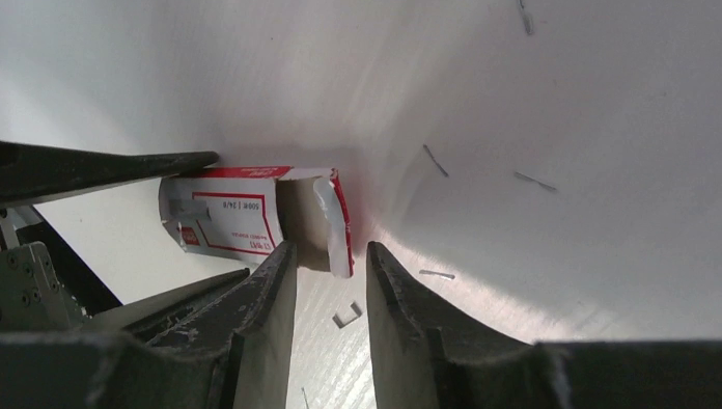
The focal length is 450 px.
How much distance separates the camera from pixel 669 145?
4.39 inches

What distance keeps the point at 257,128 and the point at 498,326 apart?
0.114m

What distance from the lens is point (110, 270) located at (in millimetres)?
272

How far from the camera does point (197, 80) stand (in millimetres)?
185

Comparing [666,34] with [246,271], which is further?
[246,271]

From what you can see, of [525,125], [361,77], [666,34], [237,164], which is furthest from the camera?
[237,164]

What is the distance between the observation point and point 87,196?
261 millimetres

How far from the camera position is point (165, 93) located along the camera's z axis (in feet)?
0.652

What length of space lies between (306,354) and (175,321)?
0.064 metres

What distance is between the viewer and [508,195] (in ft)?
0.441

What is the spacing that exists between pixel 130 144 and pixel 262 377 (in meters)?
0.192

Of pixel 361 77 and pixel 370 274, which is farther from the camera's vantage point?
pixel 361 77

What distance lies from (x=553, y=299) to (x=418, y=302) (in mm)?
63

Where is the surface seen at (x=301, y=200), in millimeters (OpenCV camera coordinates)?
(-22, -1, 161)

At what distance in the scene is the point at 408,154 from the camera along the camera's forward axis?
0.147m

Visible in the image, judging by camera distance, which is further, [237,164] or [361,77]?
[237,164]

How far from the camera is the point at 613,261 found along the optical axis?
125 millimetres

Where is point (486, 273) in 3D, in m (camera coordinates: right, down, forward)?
(0.040, 0.022, 0.145)

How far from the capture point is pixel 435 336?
0.246 ft

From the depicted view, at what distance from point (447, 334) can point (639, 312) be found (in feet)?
0.260

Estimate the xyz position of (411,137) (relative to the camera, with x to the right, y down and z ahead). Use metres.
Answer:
(0.016, -0.022, 0.144)

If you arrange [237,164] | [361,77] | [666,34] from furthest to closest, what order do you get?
[237,164] > [361,77] > [666,34]

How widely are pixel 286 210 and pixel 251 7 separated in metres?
0.076
